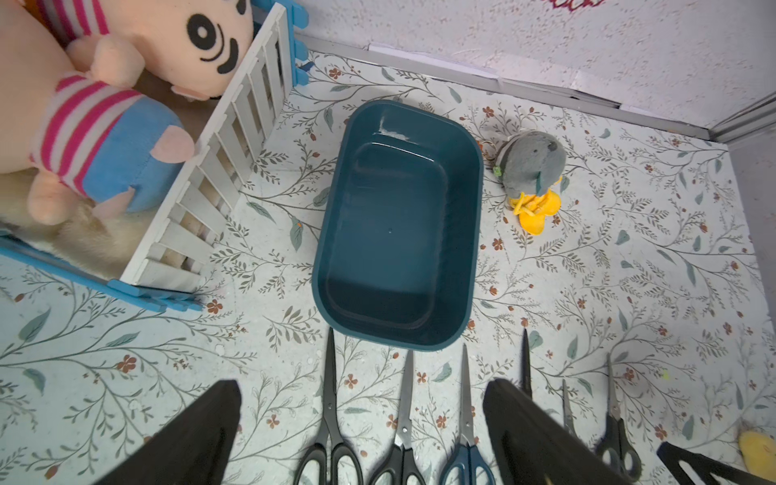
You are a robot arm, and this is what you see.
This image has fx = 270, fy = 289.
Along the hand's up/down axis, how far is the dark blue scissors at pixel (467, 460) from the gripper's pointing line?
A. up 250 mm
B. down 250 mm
B
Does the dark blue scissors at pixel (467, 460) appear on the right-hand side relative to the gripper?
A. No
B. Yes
B
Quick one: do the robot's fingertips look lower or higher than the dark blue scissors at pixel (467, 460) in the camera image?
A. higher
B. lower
A
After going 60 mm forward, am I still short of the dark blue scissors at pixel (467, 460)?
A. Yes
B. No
A
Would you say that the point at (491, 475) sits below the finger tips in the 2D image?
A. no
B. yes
B
